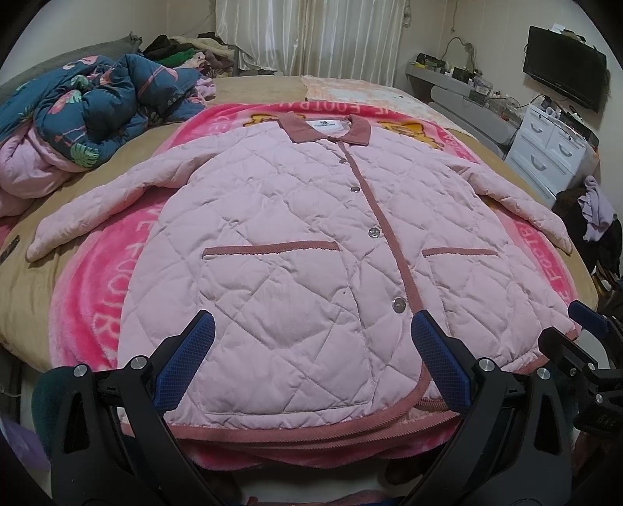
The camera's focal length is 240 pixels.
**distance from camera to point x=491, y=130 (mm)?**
1234

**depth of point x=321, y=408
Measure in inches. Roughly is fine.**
6

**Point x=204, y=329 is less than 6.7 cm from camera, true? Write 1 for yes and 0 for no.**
0

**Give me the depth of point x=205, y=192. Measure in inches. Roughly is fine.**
12

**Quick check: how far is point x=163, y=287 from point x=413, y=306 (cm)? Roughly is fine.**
25

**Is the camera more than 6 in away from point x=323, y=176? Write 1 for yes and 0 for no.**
1

